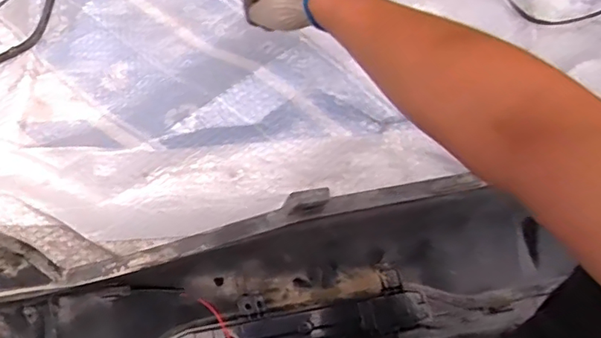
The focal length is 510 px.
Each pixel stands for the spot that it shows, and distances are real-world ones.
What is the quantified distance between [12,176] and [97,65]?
203mm

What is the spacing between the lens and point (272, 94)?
0.695m

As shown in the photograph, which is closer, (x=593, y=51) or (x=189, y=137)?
(x=189, y=137)

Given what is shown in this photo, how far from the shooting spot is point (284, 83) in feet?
2.322

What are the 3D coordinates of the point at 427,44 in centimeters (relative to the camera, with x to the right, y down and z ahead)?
(9.2, -9.5, 40.1)

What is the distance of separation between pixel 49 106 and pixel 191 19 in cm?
24.8

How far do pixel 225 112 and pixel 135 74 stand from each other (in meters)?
0.158

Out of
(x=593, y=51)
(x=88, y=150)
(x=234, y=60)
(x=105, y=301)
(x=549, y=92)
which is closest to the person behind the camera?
(x=549, y=92)

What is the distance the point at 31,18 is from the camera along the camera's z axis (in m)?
0.698

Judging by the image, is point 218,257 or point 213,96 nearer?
point 218,257

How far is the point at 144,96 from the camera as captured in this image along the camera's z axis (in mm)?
711

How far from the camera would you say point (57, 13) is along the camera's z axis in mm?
734

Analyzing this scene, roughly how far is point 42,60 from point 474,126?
0.611 m

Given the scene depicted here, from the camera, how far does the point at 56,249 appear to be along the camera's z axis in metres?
0.640

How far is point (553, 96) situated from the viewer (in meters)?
0.339

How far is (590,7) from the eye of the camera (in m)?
0.850

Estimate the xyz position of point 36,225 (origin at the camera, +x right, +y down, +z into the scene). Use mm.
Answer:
(-347, 77, 638)

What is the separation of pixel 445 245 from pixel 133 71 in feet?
1.566

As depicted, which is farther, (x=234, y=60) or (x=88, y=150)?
(x=234, y=60)

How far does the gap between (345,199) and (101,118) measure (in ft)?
1.307

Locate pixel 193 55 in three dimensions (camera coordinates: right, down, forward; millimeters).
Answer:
(-159, -168, 735)

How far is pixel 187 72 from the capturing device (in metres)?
0.724

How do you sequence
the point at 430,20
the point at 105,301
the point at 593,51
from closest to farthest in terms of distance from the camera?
the point at 430,20 < the point at 105,301 < the point at 593,51
